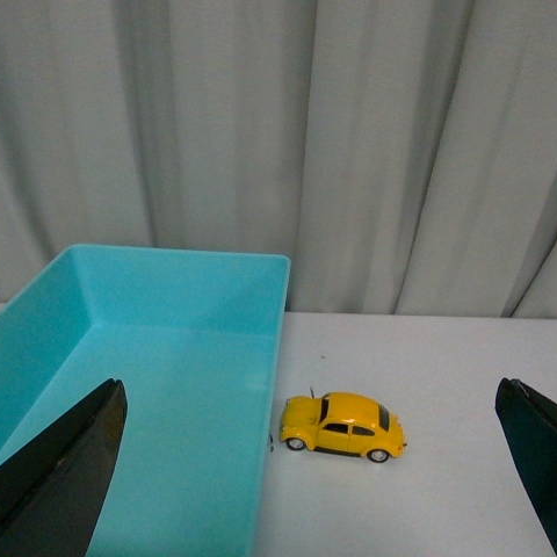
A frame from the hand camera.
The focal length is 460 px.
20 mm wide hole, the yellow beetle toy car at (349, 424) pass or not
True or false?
false
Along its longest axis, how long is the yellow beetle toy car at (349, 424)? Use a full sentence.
The maximum extent of the yellow beetle toy car at (349, 424) is roughly 101 mm.
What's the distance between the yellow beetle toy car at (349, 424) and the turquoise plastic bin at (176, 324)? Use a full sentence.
Measured in 3D, the distance from the yellow beetle toy car at (349, 424) to the turquoise plastic bin at (176, 324) is 243 mm.
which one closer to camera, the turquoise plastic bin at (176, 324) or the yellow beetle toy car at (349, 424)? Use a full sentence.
In this photo, of the turquoise plastic bin at (176, 324) and the yellow beetle toy car at (349, 424), the one closer to the camera is the yellow beetle toy car.
